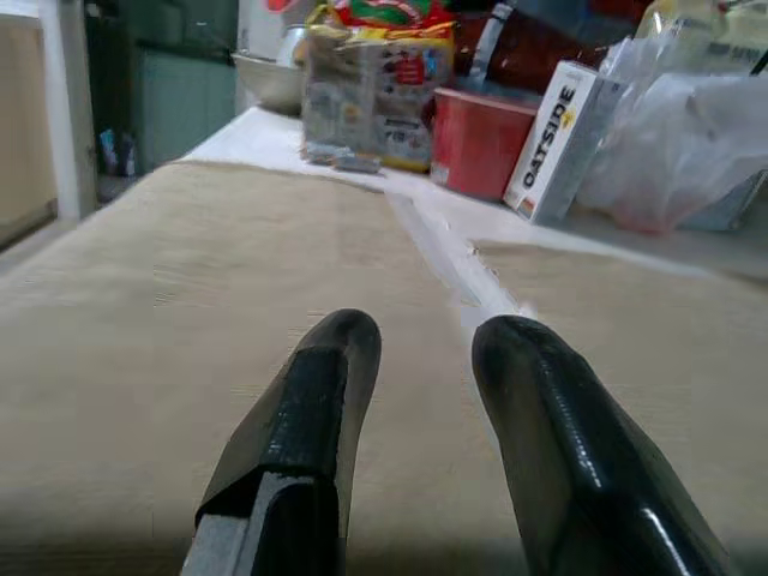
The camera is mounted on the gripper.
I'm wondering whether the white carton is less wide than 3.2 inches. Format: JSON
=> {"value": true}
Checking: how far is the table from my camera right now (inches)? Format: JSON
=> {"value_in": 6.8}
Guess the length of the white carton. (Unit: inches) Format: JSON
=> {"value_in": 4.7}
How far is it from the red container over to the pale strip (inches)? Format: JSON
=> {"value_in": 7.2}
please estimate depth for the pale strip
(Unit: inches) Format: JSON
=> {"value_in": 10.8}
